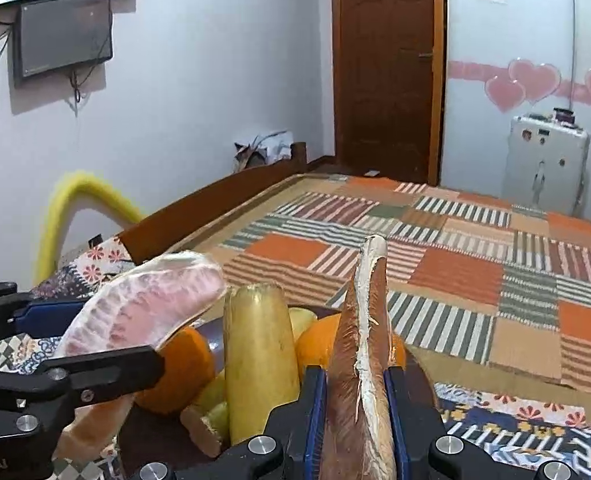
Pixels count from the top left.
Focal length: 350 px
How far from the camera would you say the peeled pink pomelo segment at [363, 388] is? About 9.1 cm
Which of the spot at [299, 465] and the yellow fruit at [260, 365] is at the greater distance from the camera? The yellow fruit at [260, 365]
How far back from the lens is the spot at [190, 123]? About 165.3 cm
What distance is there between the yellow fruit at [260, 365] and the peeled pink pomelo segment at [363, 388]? About 7.8 cm
